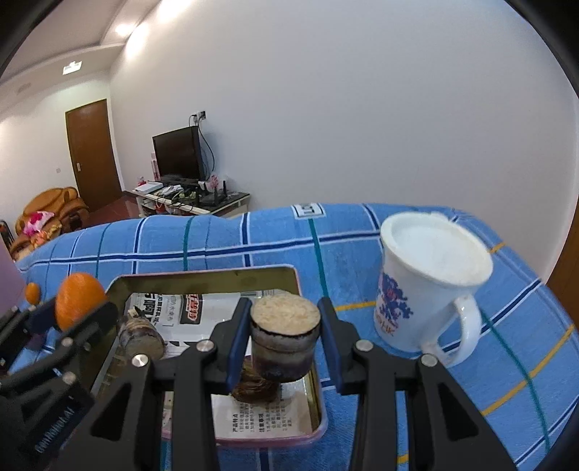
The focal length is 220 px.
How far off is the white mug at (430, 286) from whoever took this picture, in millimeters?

Somewhere near 114 mm.

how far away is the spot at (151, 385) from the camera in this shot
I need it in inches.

Estimated at 2.2 in.

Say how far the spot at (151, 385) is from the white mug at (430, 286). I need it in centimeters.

About 15.2 cm apart.

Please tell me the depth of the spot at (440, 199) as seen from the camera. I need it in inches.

Around 32.7 in.

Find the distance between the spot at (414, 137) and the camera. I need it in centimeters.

The depth is 77.7 cm.

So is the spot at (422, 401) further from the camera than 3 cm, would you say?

Yes.

